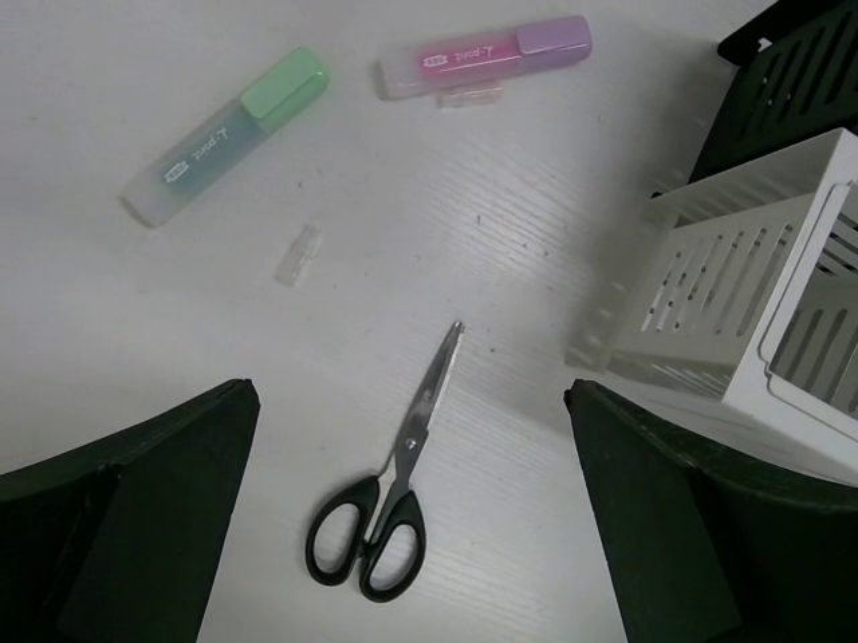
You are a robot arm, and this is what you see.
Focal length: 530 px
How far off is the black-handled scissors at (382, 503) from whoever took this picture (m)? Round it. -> 0.29 meters
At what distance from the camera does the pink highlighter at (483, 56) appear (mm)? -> 275 millimeters
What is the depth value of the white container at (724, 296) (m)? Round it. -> 0.21 meters
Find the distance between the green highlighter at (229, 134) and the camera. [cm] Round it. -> 26 centimeters
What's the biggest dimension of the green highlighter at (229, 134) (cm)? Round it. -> 12 centimeters
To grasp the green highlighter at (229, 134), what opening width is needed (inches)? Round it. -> 1 inch
